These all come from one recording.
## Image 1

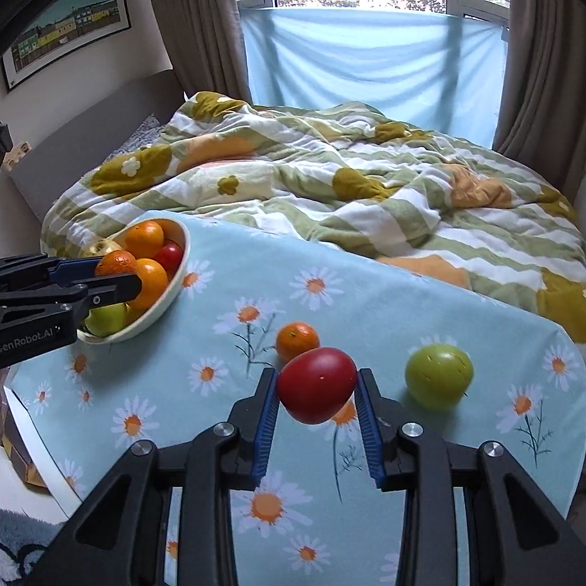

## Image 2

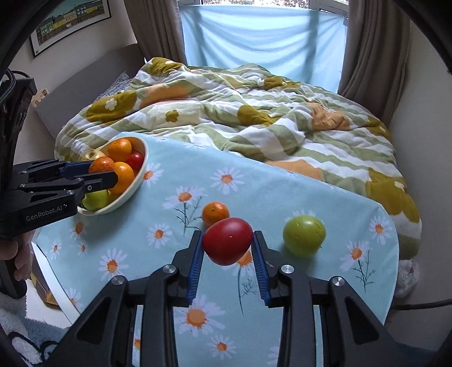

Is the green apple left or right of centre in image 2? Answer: Right.
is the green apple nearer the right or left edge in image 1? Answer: Right.
